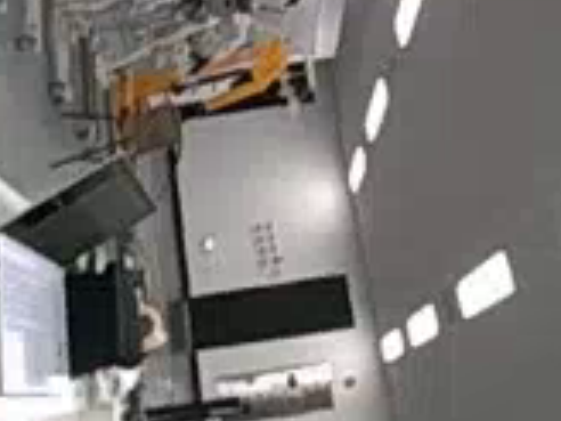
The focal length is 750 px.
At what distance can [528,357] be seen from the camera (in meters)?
4.650

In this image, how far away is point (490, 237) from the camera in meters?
5.010

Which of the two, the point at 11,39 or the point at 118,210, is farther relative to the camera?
the point at 11,39

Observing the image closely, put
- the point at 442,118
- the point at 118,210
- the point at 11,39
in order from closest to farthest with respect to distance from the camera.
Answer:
1. the point at 118,210
2. the point at 11,39
3. the point at 442,118

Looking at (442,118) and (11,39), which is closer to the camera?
(11,39)

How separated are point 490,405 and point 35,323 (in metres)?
4.808

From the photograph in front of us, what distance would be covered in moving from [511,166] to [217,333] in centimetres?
394.9

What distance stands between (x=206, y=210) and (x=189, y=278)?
0.698m

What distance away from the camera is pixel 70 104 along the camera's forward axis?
4599 mm

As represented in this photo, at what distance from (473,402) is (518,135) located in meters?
2.461

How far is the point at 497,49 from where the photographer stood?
4390 millimetres

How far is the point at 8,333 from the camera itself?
114.0 cm

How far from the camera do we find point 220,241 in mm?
7506

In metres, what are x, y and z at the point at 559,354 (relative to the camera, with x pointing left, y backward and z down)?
(-1.525, -4.220, 0.781)

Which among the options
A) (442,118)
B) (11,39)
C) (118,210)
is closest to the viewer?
(118,210)

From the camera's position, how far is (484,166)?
4948mm

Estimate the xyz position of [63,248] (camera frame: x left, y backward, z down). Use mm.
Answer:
(402, -1364, 68)

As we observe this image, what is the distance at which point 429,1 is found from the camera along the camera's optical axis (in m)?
5.551

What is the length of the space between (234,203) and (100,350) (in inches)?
240.45

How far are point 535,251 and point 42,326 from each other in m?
3.541

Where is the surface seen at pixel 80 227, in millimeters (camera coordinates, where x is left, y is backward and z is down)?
(360, -1323, 29)

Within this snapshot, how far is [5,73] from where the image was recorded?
3588 millimetres
